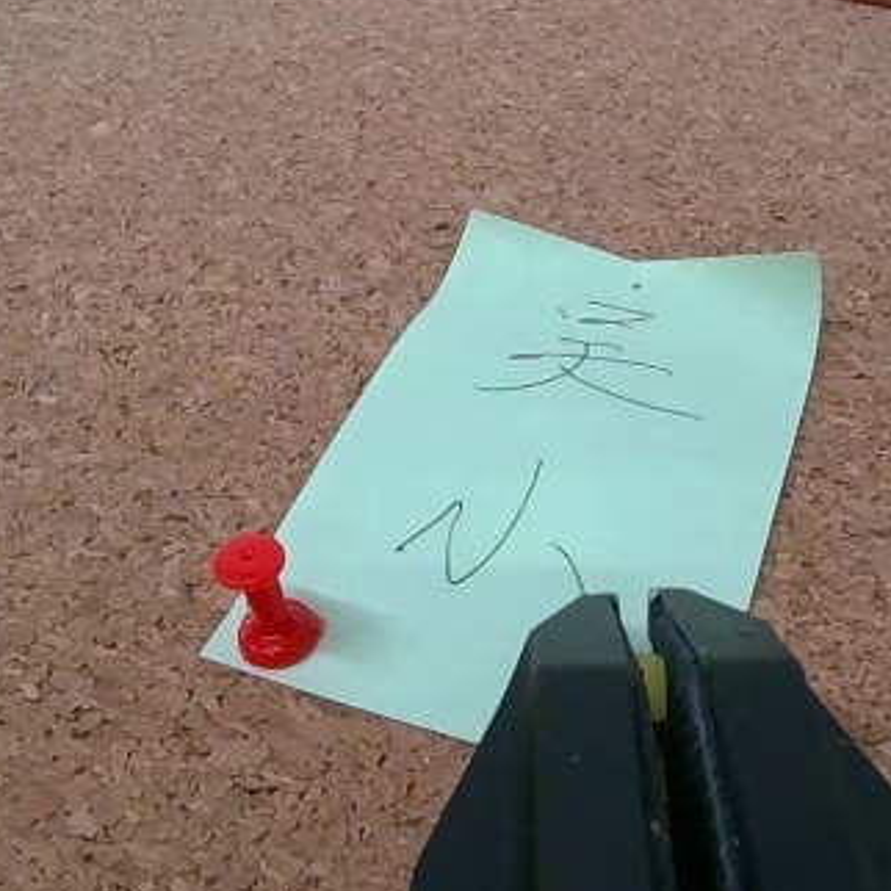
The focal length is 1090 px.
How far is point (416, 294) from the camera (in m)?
0.148
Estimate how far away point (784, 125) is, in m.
0.176
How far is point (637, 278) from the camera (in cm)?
14.9
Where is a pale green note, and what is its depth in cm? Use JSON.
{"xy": [568, 466], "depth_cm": 12.6}
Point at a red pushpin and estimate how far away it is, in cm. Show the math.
Pixel: (272, 601)
Opposite edges: (232, 538), (294, 662)
Size in the image = sqrt((294 - 232)^2 + (662 - 538)^2) = 139 px
Actual size: about 1.4 cm
Distance = focal length * actual size / size in the image = 1090 * 1.4 / 139 = 11.0 cm
